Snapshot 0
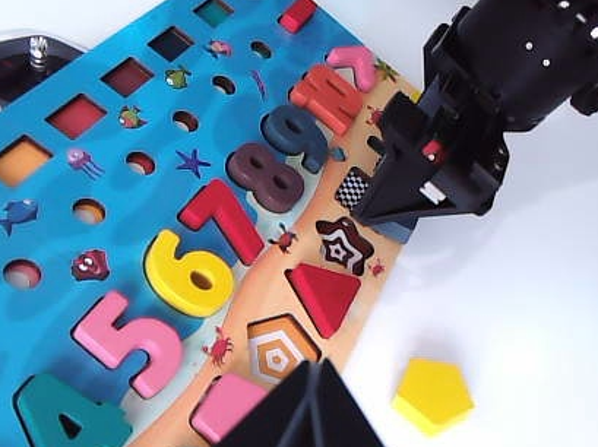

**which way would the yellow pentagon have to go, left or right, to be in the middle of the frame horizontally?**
Left

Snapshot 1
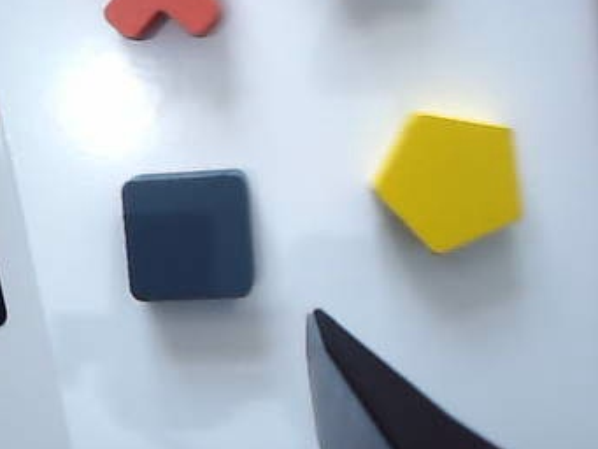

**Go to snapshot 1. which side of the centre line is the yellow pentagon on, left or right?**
Right

